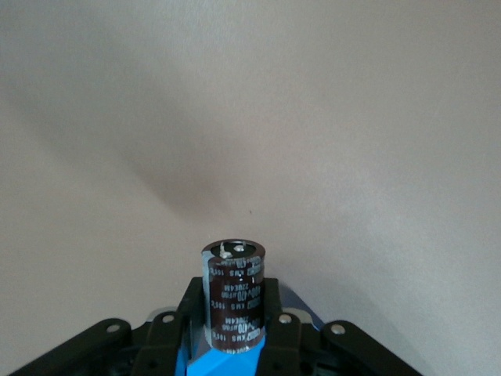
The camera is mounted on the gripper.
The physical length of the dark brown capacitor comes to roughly 0.052 m.
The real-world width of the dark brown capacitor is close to 0.027 m.
